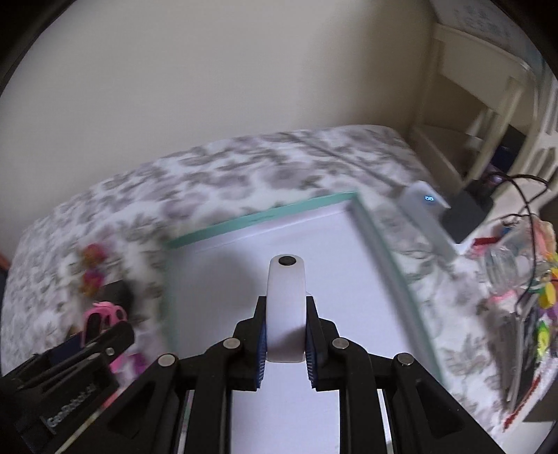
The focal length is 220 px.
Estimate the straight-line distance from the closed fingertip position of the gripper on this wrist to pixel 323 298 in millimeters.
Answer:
85

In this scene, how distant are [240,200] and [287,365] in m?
0.203

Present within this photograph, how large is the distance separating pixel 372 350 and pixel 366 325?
2.6 centimetres

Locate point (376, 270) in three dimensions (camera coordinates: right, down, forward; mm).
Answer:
(100, 26, 215)

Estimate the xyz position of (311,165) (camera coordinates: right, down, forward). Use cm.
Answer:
(4.3, -12.0, 30.1)

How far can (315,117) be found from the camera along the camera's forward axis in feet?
1.172

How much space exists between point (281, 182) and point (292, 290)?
21.7 cm

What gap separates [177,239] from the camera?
216mm

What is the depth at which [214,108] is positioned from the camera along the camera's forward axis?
0.309 meters

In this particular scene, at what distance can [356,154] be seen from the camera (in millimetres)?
314

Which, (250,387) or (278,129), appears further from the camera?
(278,129)

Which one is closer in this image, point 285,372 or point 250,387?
point 250,387

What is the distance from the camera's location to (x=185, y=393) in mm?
58

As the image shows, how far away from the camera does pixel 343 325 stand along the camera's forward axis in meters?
0.189

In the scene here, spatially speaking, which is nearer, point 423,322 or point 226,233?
point 423,322

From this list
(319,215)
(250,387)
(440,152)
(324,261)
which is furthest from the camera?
(440,152)

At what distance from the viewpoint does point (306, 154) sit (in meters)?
0.314

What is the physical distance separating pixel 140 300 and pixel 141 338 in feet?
0.158

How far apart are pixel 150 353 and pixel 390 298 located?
0.868 ft

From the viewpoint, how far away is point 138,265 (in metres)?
0.236

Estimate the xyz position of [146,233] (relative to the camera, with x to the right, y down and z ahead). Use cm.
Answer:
(-19.2, -1.9, 25.9)

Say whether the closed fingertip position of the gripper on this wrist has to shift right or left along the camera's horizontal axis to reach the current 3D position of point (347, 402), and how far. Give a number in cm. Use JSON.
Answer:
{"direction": "right", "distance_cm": 1.7}

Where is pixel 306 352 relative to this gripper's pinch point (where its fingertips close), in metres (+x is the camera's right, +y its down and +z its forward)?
(0.009, 0.010, -0.042)

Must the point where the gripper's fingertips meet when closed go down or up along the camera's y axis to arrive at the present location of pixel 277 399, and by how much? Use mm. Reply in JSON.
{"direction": "down", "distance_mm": 101}

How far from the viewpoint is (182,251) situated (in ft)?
0.757

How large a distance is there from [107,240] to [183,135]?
0.232 m

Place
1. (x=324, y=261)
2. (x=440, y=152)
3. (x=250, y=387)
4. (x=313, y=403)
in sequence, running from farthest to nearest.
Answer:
(x=440, y=152)
(x=324, y=261)
(x=313, y=403)
(x=250, y=387)
